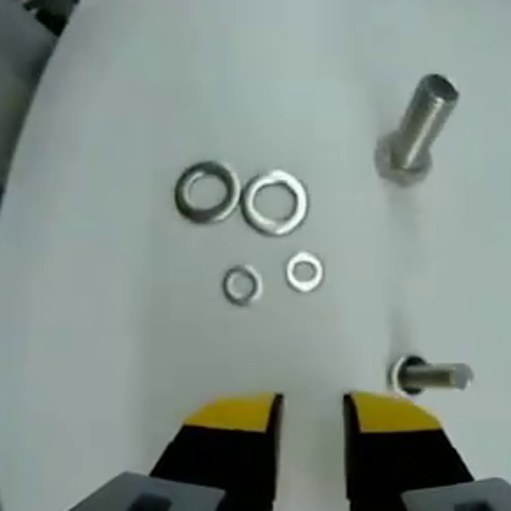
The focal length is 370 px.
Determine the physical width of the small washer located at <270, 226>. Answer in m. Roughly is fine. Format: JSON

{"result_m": 0.03}

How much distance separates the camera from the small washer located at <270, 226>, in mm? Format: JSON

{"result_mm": 187}

